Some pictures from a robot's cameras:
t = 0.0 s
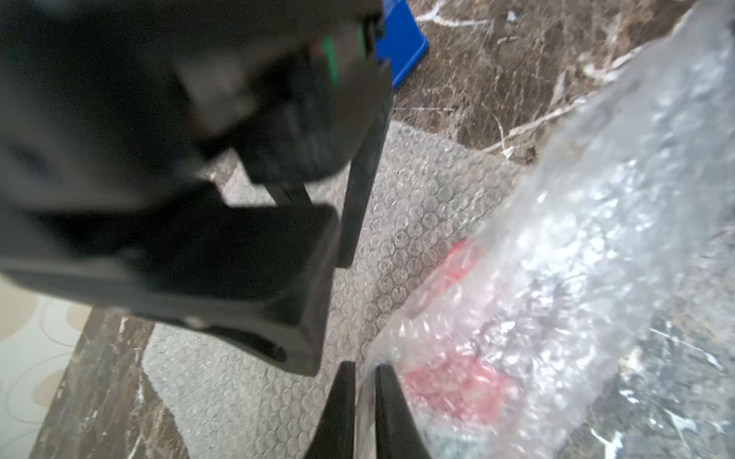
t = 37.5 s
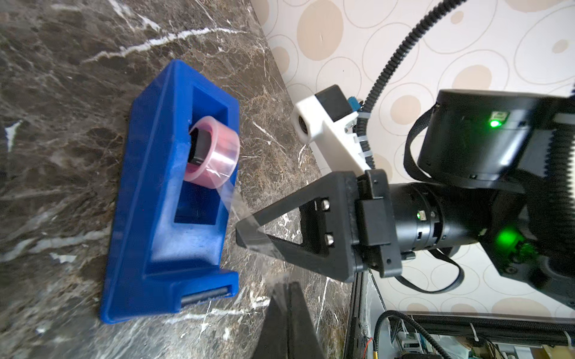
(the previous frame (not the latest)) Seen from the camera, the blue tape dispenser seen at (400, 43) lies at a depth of 18 centimetres.
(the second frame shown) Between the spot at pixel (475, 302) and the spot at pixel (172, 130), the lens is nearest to the spot at pixel (172, 130).
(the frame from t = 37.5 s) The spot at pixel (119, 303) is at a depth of 11 centimetres.
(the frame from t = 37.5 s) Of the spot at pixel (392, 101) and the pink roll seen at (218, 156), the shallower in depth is the pink roll seen at (218, 156).
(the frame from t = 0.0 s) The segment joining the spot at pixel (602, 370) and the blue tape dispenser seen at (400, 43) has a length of 21 centimetres.
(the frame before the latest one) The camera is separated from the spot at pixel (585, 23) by 15 centimetres.
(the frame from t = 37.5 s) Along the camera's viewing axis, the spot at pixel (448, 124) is 14 centimetres out.
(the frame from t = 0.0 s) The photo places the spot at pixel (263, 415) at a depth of 20 centimetres.
